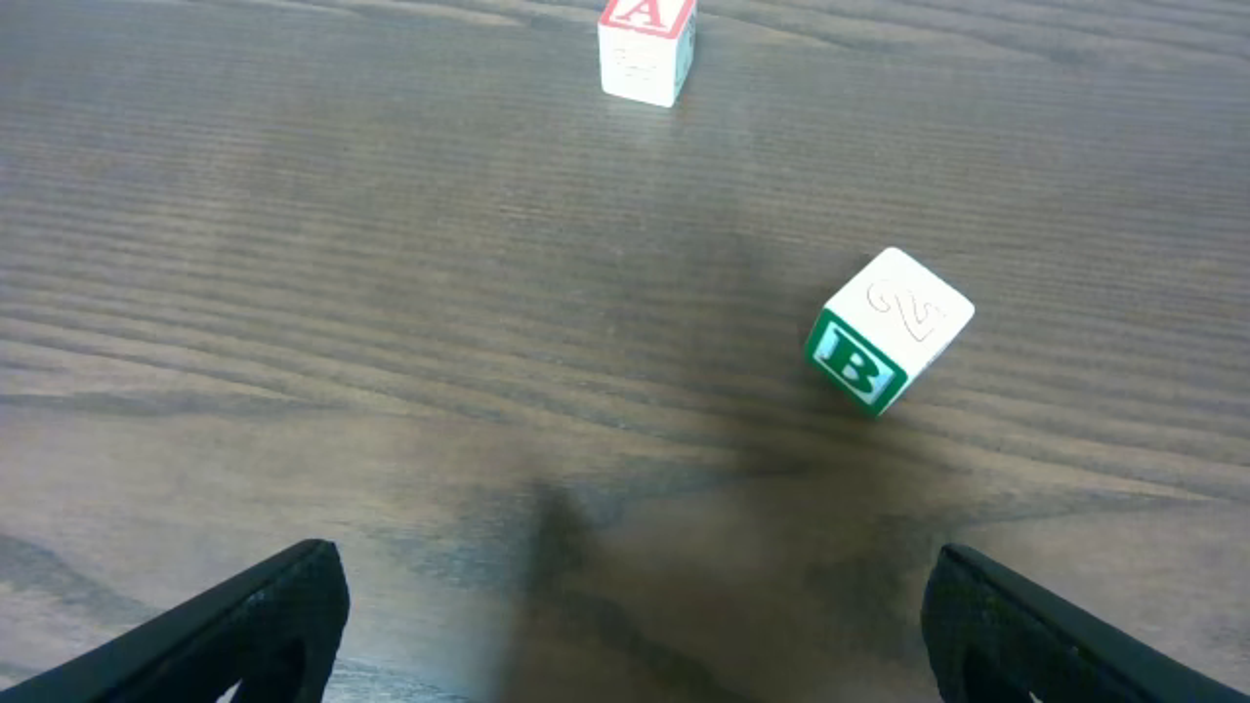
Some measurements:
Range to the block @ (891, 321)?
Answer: 17.1 centimetres
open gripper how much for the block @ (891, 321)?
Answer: 4.1 centimetres
